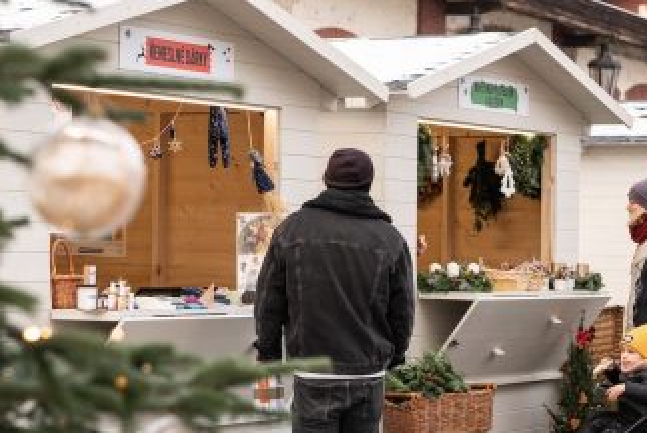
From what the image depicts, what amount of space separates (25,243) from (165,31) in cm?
158

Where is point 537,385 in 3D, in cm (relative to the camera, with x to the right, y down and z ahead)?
(141, 112, 1350)

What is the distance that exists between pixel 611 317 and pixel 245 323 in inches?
172

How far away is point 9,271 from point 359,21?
8.98 meters

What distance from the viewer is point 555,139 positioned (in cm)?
1398

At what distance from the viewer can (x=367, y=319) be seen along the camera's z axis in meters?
9.60

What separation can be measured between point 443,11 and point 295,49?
834cm

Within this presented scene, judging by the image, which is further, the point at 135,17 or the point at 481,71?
the point at 481,71

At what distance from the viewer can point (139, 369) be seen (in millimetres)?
3750

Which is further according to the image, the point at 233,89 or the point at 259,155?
the point at 259,155

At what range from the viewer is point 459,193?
49.3 ft

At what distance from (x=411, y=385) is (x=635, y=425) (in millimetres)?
1267

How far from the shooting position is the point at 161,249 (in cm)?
1354

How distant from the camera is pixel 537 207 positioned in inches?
593

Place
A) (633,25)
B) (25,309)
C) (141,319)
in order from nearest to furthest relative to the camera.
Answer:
(25,309) → (141,319) → (633,25)

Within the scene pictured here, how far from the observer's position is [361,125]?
11.7 metres

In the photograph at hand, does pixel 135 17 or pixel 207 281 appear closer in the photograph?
pixel 135 17

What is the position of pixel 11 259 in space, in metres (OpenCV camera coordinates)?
(-1.36, 0.19, 8.78)

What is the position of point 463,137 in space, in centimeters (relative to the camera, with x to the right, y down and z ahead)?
(101, -57, 1472)

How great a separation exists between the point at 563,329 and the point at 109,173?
10211 millimetres

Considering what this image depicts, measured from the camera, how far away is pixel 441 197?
49.5 feet

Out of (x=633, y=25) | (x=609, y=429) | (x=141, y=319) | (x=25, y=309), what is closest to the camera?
(x=25, y=309)

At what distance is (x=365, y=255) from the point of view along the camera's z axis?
31.3ft
